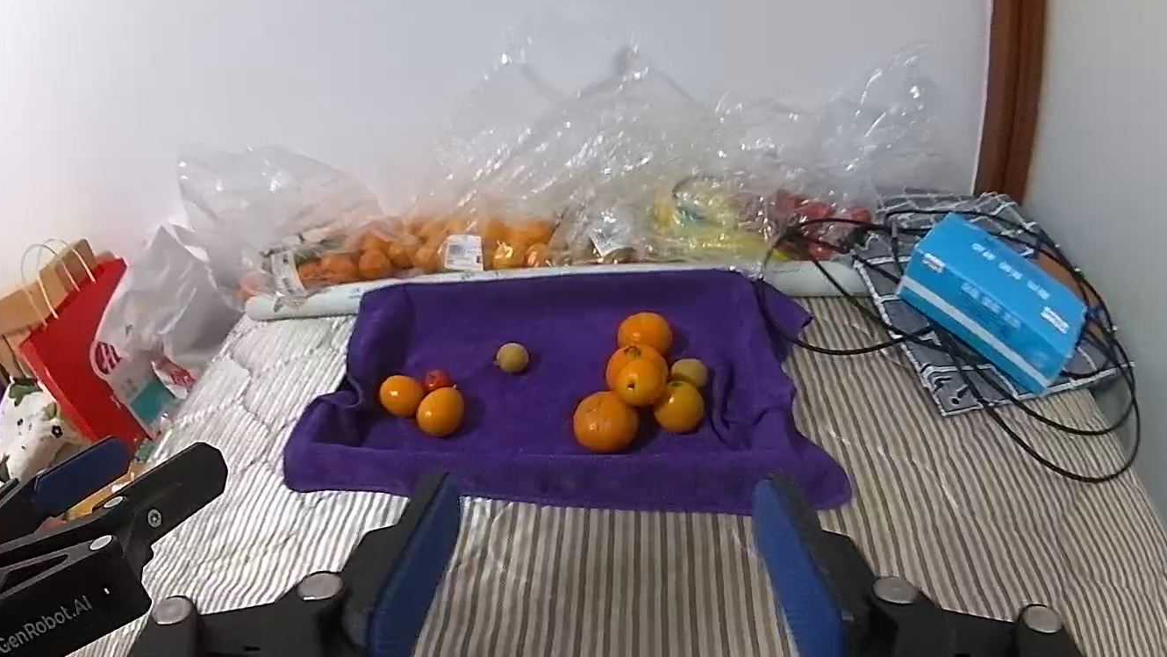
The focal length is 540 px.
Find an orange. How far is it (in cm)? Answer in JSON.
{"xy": [604, 423], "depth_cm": 34.5}
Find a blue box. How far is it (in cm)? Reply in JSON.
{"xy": [965, 280], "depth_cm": 34.7}
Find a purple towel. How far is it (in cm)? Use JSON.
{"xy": [576, 308], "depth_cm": 48.1}
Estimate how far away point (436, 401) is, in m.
0.38
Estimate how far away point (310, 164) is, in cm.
45.3
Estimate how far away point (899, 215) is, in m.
0.52
